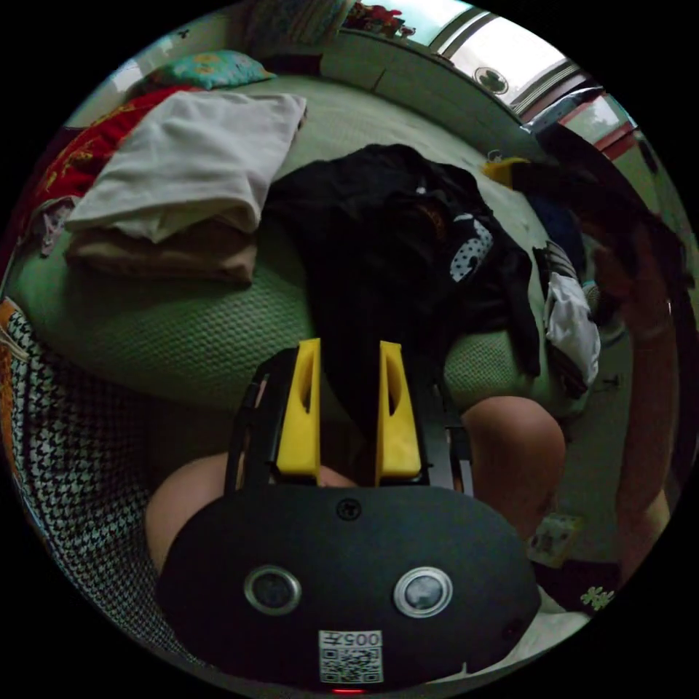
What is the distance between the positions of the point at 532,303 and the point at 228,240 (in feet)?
2.04

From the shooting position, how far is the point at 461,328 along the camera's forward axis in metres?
0.28

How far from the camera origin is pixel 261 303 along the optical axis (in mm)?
205

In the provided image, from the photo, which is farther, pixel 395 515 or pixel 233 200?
pixel 233 200

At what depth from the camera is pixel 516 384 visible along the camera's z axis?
314 mm

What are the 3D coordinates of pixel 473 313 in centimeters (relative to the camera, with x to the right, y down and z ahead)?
(19.8, -6.5, 29.4)

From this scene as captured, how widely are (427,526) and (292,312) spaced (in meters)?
0.22

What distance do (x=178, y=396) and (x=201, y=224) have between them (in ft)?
0.65

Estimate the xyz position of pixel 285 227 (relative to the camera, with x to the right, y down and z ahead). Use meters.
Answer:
(-0.082, -0.155, 0.216)

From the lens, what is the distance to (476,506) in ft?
0.14

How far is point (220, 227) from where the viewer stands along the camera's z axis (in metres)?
0.16

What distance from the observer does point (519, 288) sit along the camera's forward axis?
0.34m

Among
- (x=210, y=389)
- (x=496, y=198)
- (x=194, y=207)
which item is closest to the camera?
(x=194, y=207)

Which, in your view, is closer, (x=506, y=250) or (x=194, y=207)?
(x=194, y=207)

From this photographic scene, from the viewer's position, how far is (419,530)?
4.1 centimetres

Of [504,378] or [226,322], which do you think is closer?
[226,322]

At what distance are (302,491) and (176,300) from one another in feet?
0.74

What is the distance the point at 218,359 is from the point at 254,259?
11.5 centimetres

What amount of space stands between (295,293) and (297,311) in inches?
0.83

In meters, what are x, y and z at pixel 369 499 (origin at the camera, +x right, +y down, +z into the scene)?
(0.005, 0.040, 0.048)

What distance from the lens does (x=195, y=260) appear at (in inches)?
5.99

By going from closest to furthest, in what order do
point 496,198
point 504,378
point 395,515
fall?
point 395,515 → point 504,378 → point 496,198

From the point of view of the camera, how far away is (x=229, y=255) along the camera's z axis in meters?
0.17
